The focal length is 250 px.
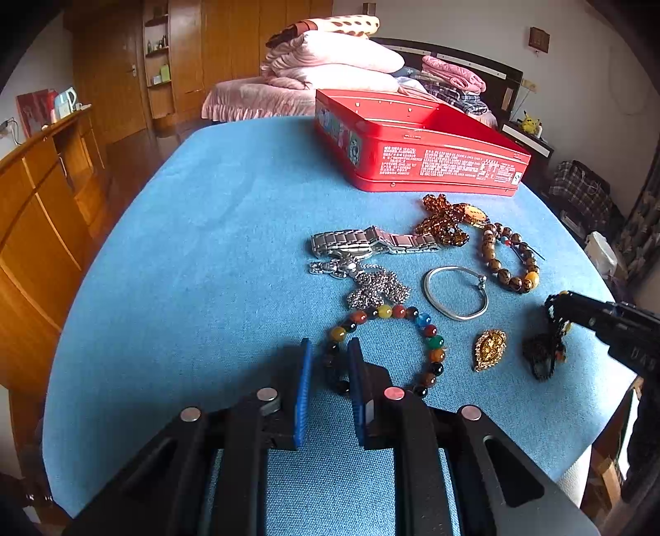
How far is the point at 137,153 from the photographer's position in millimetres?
1742

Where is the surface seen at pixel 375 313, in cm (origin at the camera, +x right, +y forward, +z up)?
(2.5, 14.0, -1.8)

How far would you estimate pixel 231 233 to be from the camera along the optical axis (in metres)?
0.180

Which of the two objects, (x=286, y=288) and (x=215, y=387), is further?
(x=286, y=288)

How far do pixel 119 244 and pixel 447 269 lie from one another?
27.3 centimetres

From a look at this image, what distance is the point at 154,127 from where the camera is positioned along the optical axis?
2254mm

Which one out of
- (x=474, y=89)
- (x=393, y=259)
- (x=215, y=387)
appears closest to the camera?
(x=215, y=387)

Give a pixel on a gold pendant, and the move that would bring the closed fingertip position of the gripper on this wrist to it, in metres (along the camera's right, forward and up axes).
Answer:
[490,349], offset (0.096, -0.005, -0.006)

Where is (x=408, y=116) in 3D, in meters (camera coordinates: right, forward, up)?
(0.142, 0.373, 0.300)

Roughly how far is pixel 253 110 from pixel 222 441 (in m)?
1.508

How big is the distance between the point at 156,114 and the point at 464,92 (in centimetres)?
337.3

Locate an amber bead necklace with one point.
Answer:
(446, 223)

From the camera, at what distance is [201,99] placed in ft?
7.253

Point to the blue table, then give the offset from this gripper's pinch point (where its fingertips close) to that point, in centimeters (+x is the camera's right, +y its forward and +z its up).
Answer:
[206, 248], offset (-9.0, 3.9, 5.9)

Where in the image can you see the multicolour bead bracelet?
(388, 342)

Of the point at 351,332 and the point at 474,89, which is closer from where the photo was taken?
the point at 351,332

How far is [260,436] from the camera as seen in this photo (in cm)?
6.2

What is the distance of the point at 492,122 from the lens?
1517 millimetres

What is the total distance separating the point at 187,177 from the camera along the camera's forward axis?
9.50 inches

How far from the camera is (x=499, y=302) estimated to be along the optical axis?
0.153m

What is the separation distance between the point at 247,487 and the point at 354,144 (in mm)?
250
